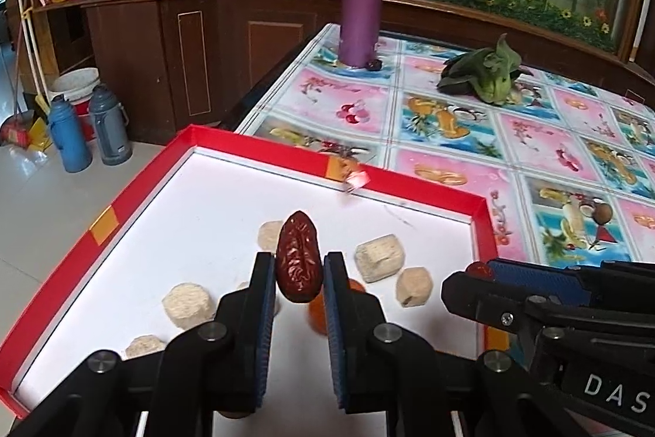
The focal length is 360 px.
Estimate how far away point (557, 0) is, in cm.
102.1
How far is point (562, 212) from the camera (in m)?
0.28
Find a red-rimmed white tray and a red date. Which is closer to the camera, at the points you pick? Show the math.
Red-rimmed white tray: pixel (241, 143), depth ~ 29.0 cm
Red date: pixel (299, 265), depth ~ 10.7 cm
Depths: 10.7 < 29.0
Closer to the camera: red date
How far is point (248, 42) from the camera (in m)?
1.36
